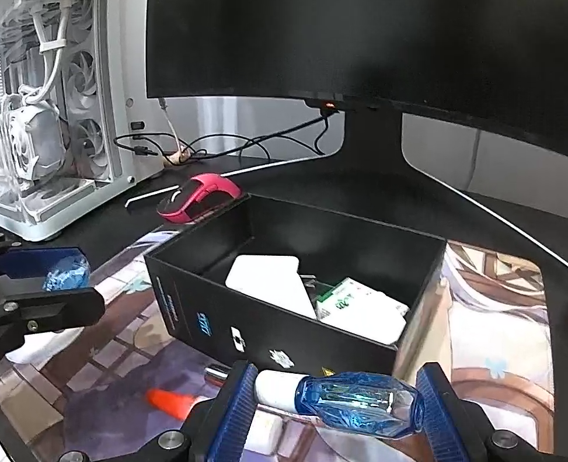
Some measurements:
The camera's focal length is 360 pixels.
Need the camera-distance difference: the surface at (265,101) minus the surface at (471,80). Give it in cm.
The surface at (265,101) sits 36.7cm further back.

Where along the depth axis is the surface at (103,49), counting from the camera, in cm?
The camera is 45.2cm from the surface at (103,49).

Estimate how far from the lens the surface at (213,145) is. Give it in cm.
76.3cm, roughly.

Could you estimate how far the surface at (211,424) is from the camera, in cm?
The depth is 8.0cm.

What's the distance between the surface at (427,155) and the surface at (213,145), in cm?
Estimated: 45.2cm.

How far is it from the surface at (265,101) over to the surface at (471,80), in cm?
About 43.6cm, straight-line.

